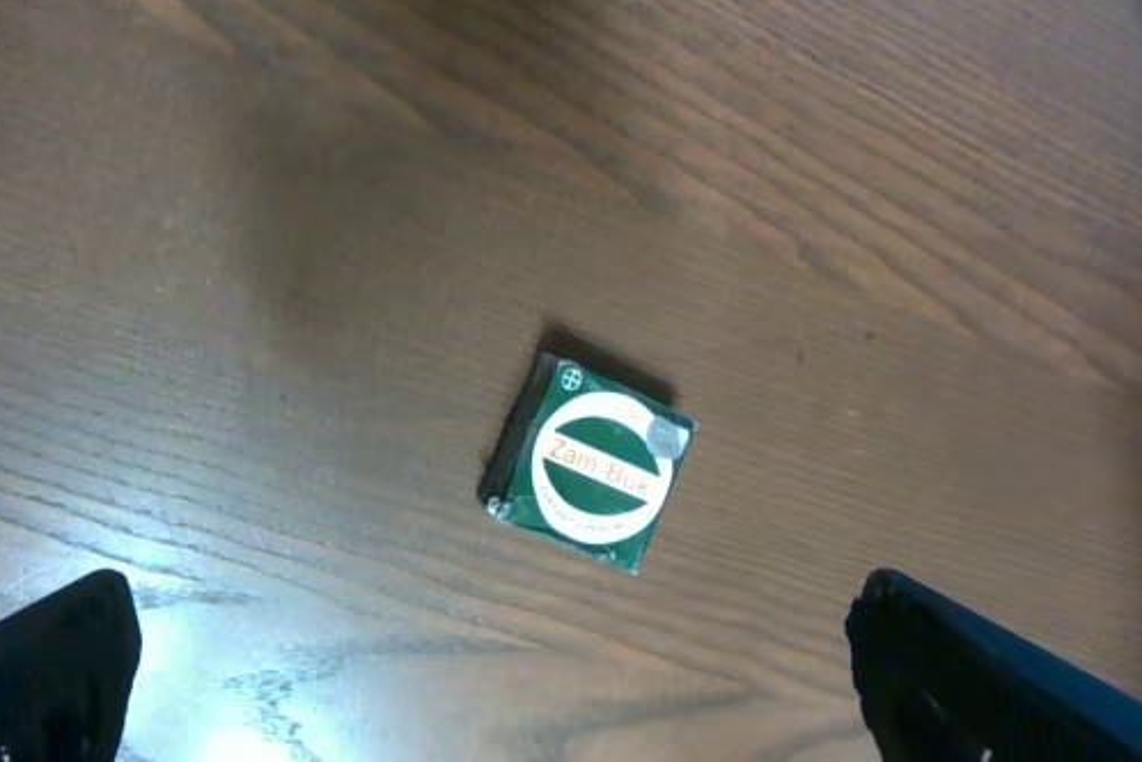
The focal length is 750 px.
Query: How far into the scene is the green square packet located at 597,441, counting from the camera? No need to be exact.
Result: ~27 cm.
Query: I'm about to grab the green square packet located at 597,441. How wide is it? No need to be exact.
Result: ~6 cm.
